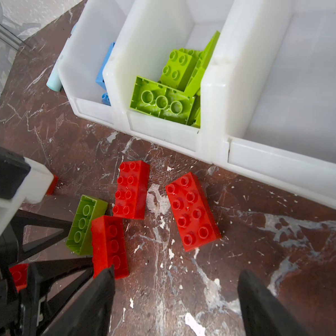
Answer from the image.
In image terms, is the containers at <319, 87> left of the end effector? Reply YES or NO.
=> NO
Tell me if the red lego at <192, 210> is further right than the fingers. Reply YES or NO.
=> YES
How far is the red lego at <192, 210> beyond where the jaws currently end, along the gripper axis? Reply in plain English.
=> About 7.6 centimeters, forward only.
For this image, determine the depth of the containers at <319, 87>. Reply in plain English.
=> Around 16.7 centimeters.
